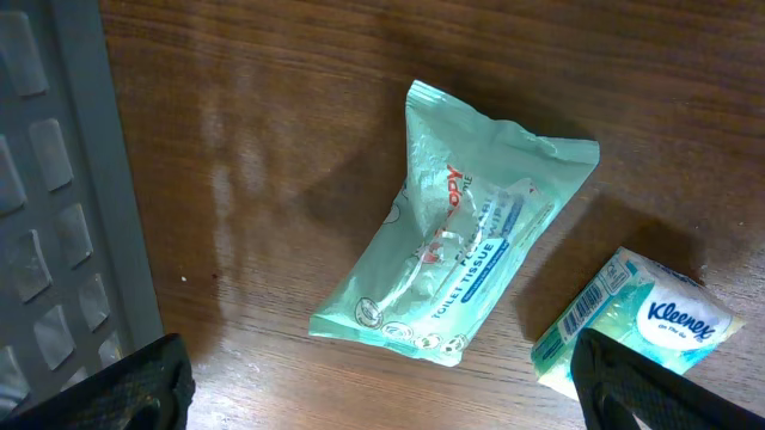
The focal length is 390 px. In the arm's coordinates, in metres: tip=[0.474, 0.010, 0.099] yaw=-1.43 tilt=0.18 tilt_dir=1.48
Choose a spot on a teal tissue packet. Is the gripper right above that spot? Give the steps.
Teal tissue packet: at (495, 177)
Going straight down, the gripper lands at: (412, 223)
Gap right in the picture ≈ 0.031 m
Gap up in the picture ≈ 0.024 m
Picture right, in the arm's axes = (cos(yaw), sin(yaw)) = (cos(-1.43), sin(-1.43)) = (0.140, -0.990)
Picture up, in the arm's axes = (-sin(yaw), cos(yaw)) = (0.990, 0.140)
Move = gap right × picture right + gap up × picture up = 0.031 × (0.140, -0.990) + 0.024 × (0.990, 0.140) = (0.028, -0.027) m
Target = tip + move = (0.474, 0.010) + (0.028, -0.027) = (0.502, -0.017) m
Distance to move = √(0.028² + (-0.027)²) = 0.039 m
Lined up (within 0.02 m)? 0.039 ≥ 0.02, so no
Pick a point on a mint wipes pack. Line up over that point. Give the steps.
Mint wipes pack: at (641, 303)
Going straight down, the gripper lands at: (412, 223)
Gap right in the picture ≈ 0.097 m
Gap up in the picture ≈ -0.028 m
Picture right, in the arm's axes = (cos(yaw), sin(yaw)) = (cos(-1.43), sin(-1.43)) = (0.140, -0.990)
Picture up, in the arm's axes = (-sin(yaw), cos(yaw)) = (0.990, 0.140)
Move = gap right × picture right + gap up × picture up = 0.097 × (0.140, -0.990) + (-0.028) × (0.990, 0.140) = (-0.014, -0.100) m
Target = tip + move = (0.474, 0.010) + (-0.014, -0.100) = (0.460, -0.090) m
Distance to move = √((-0.014)² + (-0.100)²) = 0.101 m
Lined up before the move (within 0.02 m)? 0.101 ≥ 0.02, so no
